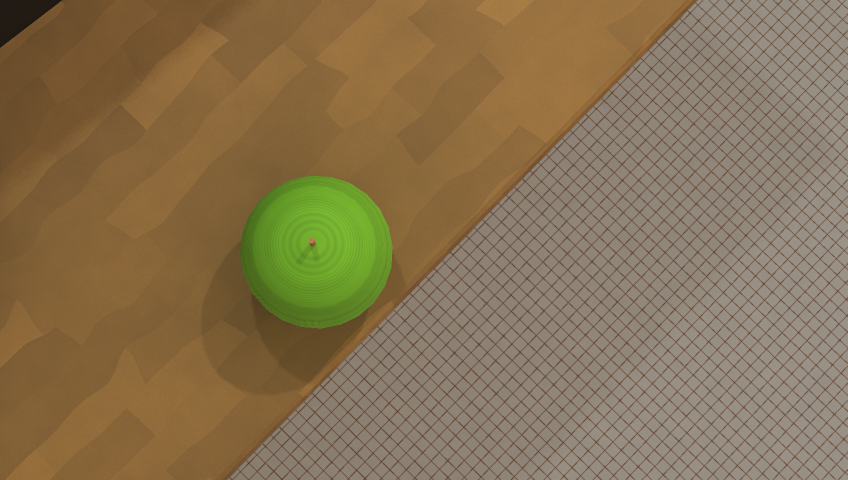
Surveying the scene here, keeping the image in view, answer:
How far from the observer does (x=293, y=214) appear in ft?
2.46

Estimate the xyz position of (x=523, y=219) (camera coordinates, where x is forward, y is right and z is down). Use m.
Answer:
(1.726, 0.095, -0.020)

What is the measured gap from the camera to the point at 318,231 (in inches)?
29.35

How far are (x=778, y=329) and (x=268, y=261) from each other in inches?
41.29

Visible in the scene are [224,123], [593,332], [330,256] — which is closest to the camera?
[330,256]

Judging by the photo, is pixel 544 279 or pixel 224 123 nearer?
pixel 224 123

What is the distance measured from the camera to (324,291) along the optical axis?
74.8 cm

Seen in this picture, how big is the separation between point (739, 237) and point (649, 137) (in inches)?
5.07

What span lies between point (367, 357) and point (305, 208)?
0.97 meters

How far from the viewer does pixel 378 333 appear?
171.2cm

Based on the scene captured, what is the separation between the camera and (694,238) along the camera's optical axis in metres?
1.73

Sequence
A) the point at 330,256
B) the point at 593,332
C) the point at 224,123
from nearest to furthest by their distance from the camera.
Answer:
the point at 330,256
the point at 224,123
the point at 593,332

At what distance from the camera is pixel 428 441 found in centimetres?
169.9

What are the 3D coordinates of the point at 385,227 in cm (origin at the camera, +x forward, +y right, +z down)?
(76.6, -1.6, -0.5)

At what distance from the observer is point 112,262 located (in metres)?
0.80

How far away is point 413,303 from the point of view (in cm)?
171.5

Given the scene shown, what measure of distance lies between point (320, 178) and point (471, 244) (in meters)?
0.96

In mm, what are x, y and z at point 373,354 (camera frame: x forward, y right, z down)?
(1709, -48, 109)

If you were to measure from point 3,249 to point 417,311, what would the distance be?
930 millimetres

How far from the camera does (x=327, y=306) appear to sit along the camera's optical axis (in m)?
0.75

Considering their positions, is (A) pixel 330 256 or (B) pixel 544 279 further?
(B) pixel 544 279
